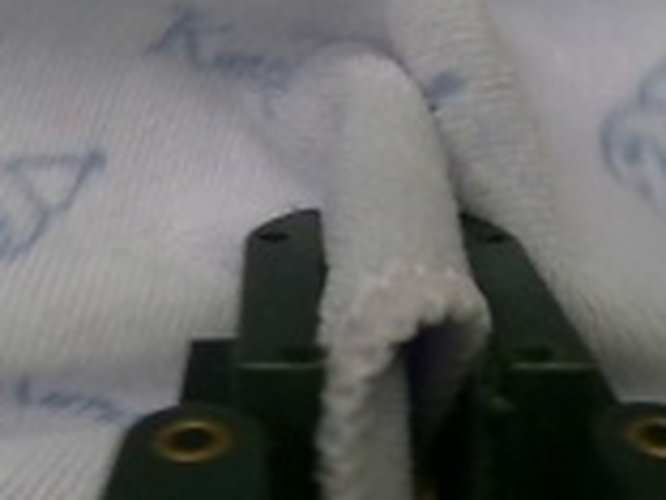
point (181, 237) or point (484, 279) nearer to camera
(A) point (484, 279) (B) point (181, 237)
A
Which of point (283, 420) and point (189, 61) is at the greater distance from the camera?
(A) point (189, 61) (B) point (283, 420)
A
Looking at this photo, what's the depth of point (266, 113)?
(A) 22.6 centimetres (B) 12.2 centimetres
B
